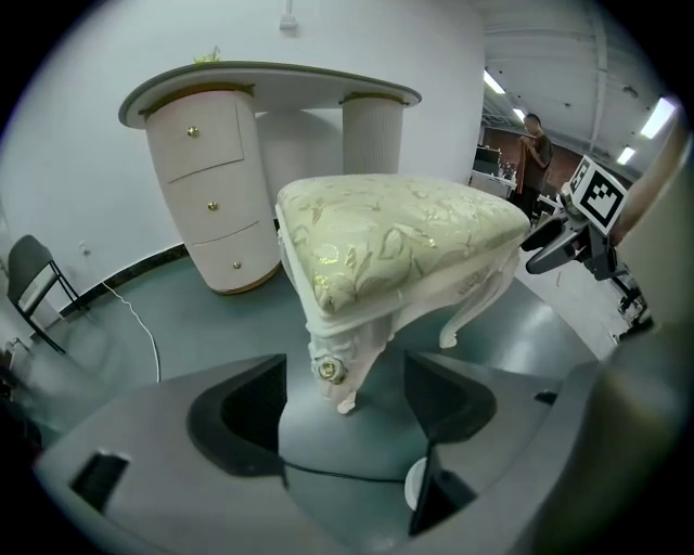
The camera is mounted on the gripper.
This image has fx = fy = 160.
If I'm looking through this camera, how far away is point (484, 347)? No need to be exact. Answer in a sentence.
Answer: Point (484, 347) has a depth from the camera of 17 in.
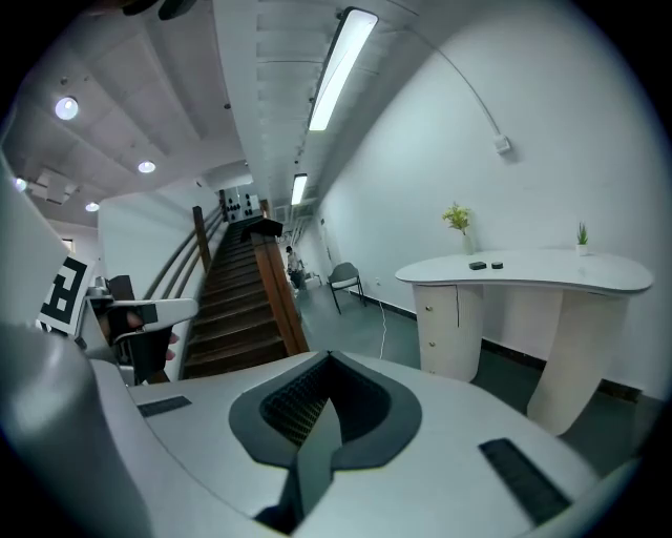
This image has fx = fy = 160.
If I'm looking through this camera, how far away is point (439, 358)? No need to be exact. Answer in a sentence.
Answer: Point (439, 358) has a depth from the camera of 29 in.
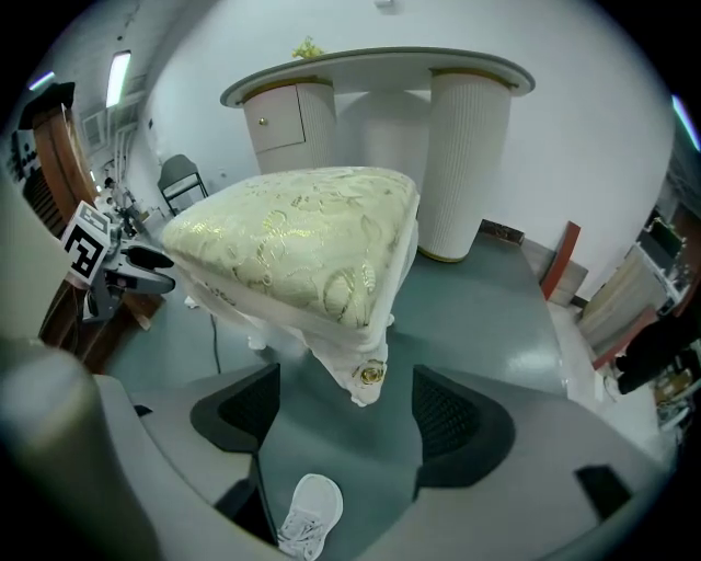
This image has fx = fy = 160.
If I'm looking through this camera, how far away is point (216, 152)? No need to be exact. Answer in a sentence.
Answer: Point (216, 152) has a depth from the camera of 46 in.
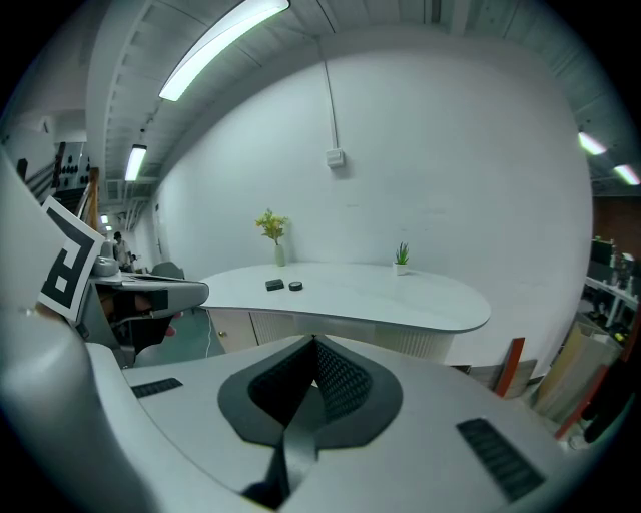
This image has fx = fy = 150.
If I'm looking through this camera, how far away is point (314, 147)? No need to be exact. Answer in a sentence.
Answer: Point (314, 147) has a depth from the camera of 29 in.
